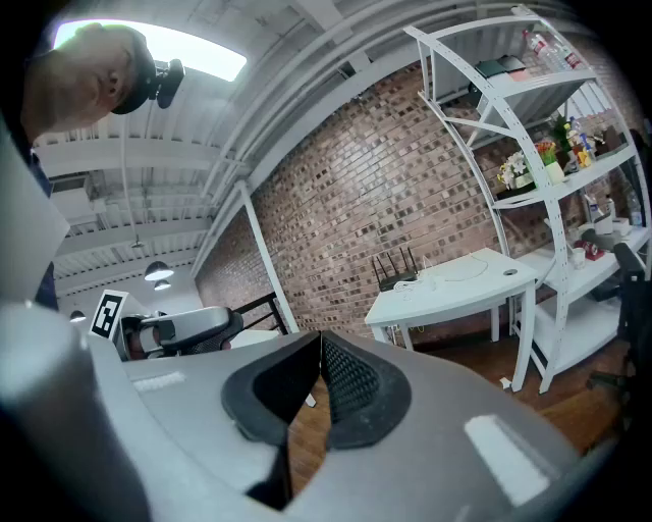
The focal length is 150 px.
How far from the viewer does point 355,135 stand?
3.530 feet

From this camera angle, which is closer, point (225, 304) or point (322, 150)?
point (322, 150)

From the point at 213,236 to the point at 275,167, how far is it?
7.634ft

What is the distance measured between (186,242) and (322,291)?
4.328m

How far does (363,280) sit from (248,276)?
196.1 cm

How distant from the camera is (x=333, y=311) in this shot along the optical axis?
1.583 m

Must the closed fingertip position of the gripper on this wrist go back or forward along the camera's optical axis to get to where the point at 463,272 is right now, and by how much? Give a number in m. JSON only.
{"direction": "forward", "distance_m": 0.559}

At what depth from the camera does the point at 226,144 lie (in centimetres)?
118.3

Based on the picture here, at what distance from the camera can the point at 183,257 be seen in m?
3.780

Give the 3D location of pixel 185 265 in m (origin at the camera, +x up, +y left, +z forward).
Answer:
(-0.294, 4.763, 4.238)

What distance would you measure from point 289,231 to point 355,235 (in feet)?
2.534

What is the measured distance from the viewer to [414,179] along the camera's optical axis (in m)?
0.946

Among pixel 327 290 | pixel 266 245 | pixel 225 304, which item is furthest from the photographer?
pixel 225 304

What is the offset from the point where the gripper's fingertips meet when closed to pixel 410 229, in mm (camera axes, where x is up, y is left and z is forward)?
(253, -637, 935)

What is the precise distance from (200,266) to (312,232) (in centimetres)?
458.5

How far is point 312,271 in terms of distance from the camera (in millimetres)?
1635

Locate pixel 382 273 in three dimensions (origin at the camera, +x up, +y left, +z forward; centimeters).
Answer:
(-13.8, -47.9, 122.3)

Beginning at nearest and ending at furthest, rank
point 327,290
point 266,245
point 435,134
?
point 435,134 → point 327,290 → point 266,245

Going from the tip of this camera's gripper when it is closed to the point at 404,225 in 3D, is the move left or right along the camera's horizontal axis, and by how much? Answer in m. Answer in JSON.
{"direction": "right", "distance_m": 0.604}

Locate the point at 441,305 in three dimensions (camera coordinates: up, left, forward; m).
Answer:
(-0.194, -0.469, 0.516)

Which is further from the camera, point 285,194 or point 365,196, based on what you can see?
point 285,194

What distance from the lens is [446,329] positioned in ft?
3.247

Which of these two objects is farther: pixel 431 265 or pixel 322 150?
pixel 322 150

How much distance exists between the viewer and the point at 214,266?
330.9 cm

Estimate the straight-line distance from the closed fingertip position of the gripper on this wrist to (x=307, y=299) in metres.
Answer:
1.727

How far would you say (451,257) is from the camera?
0.911m

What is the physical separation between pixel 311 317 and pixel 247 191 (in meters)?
1.798
